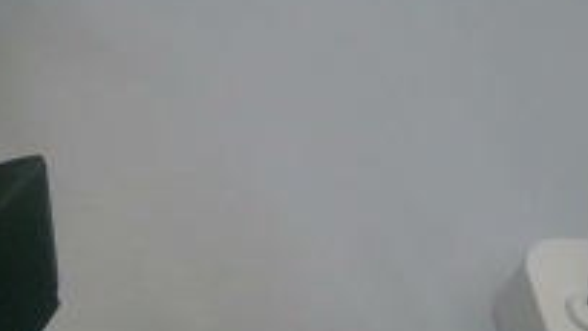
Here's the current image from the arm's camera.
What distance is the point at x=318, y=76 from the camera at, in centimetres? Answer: roughly 33.7 cm
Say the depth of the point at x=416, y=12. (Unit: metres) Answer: roughly 0.400 m
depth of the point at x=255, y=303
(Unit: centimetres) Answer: roughly 22.9 cm
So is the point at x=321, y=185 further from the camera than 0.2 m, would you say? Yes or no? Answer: yes
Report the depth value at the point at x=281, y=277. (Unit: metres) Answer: roughly 0.239 m
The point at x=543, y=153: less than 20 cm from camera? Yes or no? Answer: no
